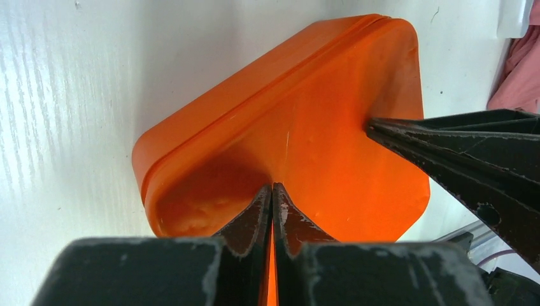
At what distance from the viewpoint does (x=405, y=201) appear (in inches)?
8.92

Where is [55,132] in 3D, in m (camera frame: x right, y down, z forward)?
(-0.117, -0.012, 0.146)

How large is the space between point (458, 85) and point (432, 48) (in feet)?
0.269

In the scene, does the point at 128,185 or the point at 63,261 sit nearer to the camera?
the point at 63,261

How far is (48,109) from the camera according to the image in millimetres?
141

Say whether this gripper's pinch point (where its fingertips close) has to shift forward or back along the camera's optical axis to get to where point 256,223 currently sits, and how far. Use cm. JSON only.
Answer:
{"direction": "back", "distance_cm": 5.9}

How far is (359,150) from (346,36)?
0.068 m

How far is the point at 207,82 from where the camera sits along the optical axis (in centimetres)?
17.8

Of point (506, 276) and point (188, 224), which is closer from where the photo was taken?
point (188, 224)

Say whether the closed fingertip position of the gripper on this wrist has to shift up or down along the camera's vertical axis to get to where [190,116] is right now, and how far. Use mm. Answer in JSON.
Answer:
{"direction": "up", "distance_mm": 39}

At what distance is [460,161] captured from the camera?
12.7 centimetres

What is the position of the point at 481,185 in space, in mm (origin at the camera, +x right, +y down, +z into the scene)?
(90, 13, 118)

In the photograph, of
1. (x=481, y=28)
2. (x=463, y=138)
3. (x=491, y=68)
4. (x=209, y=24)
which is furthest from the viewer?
(x=491, y=68)

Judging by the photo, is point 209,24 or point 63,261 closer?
point 63,261

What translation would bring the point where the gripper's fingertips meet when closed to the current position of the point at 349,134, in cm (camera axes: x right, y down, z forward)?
(4.6, -3.0, 1.3)

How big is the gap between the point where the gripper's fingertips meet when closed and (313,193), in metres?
0.030

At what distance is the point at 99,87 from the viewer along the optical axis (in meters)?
0.149

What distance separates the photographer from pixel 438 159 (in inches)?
5.32

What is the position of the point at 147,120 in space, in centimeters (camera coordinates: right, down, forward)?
(-7.7, -2.1, 16.7)

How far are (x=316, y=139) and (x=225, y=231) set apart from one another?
8.3cm

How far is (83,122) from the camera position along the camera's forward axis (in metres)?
0.151

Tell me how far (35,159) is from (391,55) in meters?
0.204

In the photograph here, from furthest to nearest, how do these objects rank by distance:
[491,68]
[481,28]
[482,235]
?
[482,235], [491,68], [481,28]

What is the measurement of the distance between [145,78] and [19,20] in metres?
0.057

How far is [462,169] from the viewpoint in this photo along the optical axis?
126mm

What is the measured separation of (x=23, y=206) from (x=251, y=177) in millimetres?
127

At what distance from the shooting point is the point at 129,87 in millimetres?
157
